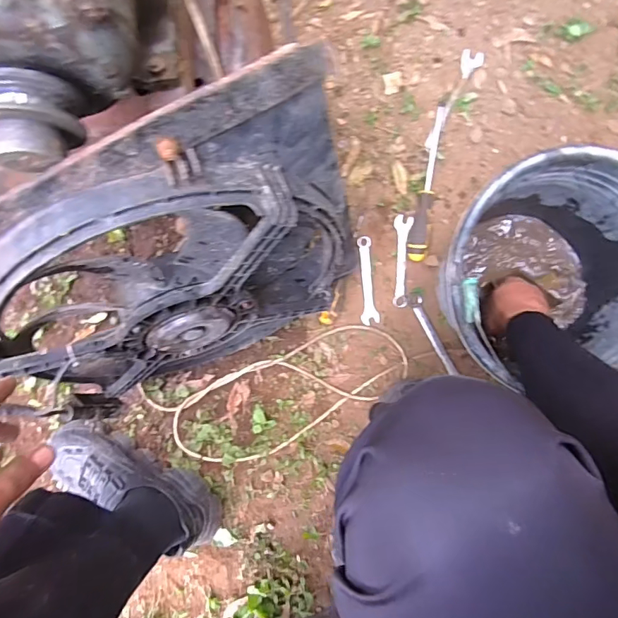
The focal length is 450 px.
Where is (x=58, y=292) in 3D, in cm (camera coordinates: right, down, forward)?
(-41.3, -2.7, 71.2)

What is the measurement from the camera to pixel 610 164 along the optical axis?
51.8 cm

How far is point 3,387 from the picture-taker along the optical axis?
32.1 centimetres

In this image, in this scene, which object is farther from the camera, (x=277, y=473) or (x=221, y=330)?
(x=277, y=473)

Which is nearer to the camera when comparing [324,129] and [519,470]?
[519,470]

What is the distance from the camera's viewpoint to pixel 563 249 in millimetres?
680

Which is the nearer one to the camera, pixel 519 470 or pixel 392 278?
pixel 519 470

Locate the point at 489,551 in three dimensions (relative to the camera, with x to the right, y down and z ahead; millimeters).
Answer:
(80, 108, 201)

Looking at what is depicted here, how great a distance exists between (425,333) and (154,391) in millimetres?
450

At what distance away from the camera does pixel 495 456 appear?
0.687ft

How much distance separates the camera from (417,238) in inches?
27.85

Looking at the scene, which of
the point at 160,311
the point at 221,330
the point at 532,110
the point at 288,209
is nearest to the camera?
the point at 288,209

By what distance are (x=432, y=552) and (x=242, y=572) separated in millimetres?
618

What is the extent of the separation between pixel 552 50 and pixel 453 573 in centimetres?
77.1

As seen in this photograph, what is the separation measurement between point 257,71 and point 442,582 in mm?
311

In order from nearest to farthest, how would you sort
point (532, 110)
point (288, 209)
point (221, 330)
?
point (288, 209), point (221, 330), point (532, 110)

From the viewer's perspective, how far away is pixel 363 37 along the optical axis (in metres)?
0.711

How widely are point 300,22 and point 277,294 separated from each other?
0.445 m

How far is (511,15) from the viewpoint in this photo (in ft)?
2.306

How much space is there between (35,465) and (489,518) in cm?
28.5

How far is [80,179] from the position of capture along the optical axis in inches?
12.40

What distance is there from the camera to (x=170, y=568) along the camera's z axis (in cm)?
71.9

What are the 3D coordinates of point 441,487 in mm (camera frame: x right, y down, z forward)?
(62, 84, 211)
